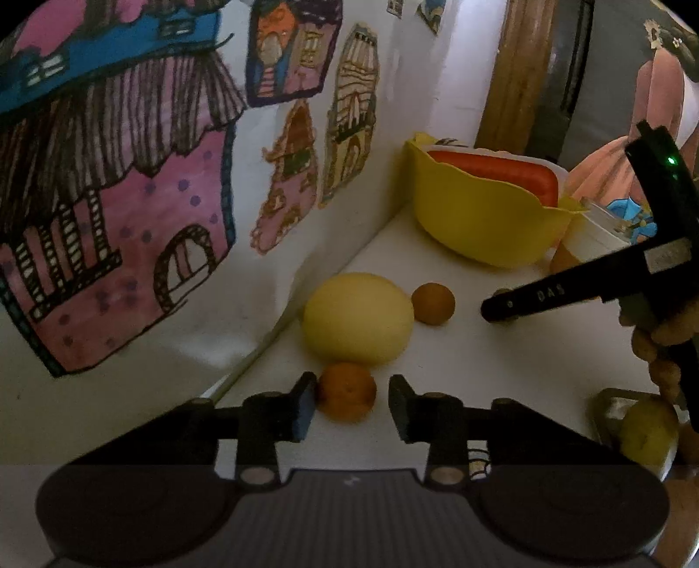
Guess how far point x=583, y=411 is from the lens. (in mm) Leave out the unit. 189
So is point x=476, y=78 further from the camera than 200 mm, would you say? yes
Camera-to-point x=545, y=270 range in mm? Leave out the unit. 361
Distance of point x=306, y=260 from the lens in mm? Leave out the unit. 175
